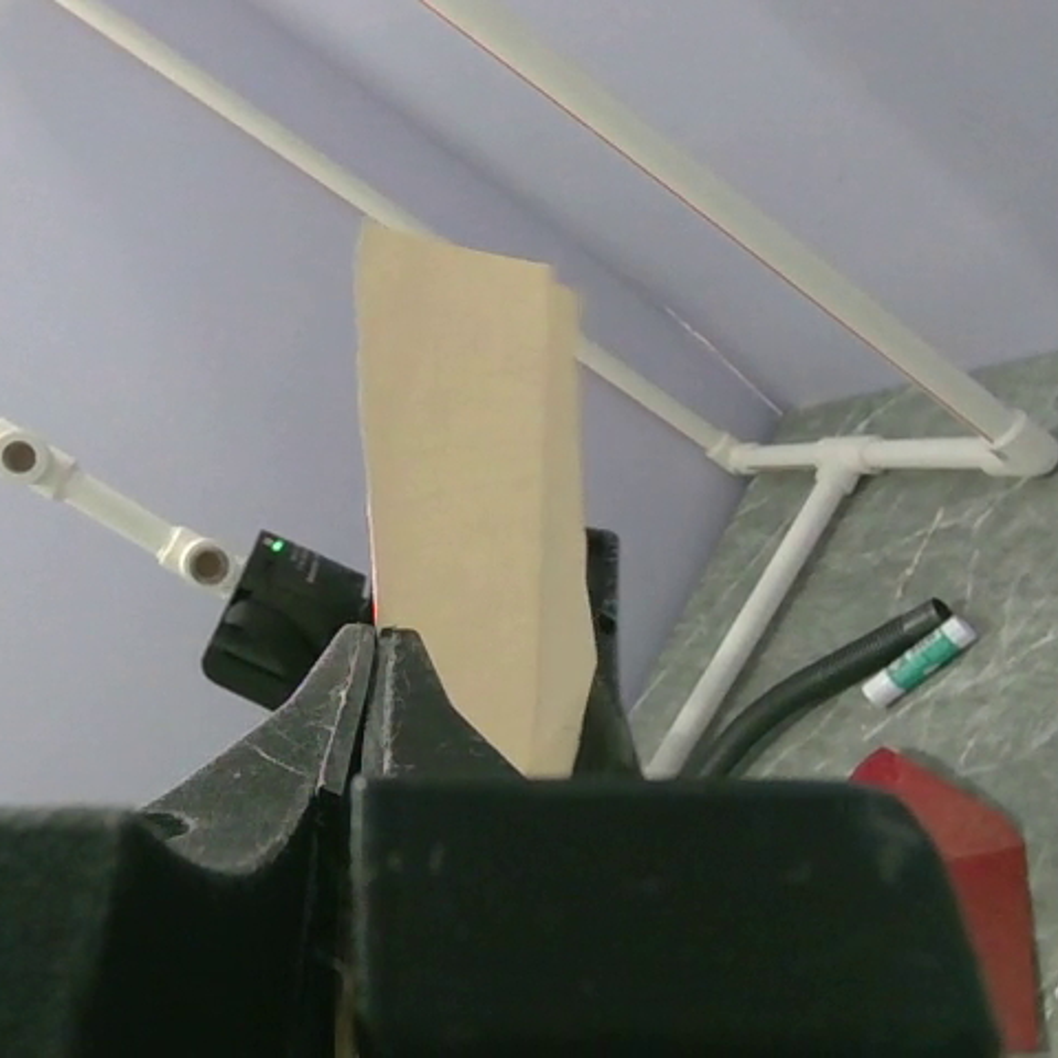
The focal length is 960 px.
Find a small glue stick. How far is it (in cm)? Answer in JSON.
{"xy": [937, 649], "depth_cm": 64.8}
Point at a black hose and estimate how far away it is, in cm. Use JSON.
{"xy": [854, 662], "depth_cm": 70.5}
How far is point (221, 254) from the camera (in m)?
0.90
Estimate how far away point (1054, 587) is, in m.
0.61
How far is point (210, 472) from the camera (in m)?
0.88
